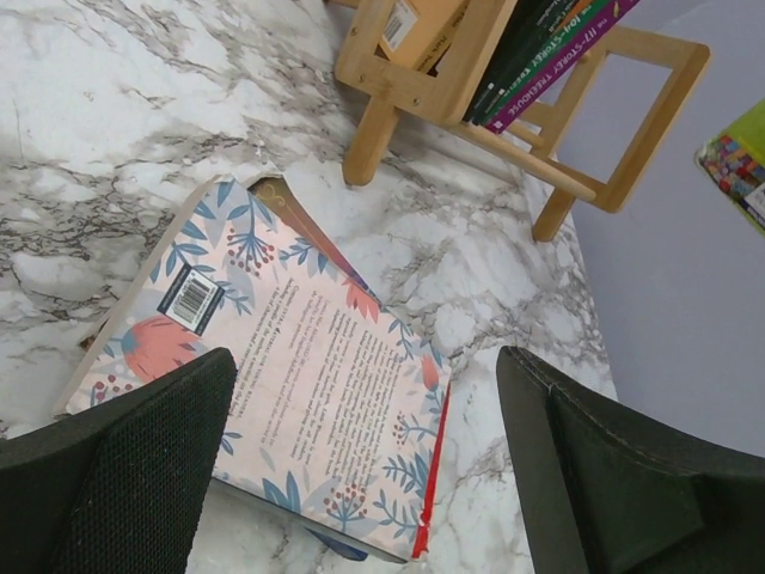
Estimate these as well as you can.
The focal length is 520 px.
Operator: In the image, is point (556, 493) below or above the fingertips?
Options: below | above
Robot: below
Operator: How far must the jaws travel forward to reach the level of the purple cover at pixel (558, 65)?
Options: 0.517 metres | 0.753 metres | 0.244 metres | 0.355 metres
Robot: 0.355 metres
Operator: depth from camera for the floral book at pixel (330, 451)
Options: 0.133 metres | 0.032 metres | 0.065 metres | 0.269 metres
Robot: 0.269 metres
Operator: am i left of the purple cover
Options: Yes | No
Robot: Yes
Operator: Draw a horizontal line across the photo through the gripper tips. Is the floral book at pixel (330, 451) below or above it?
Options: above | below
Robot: below
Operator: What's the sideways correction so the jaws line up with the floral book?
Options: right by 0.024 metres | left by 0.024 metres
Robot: left by 0.024 metres
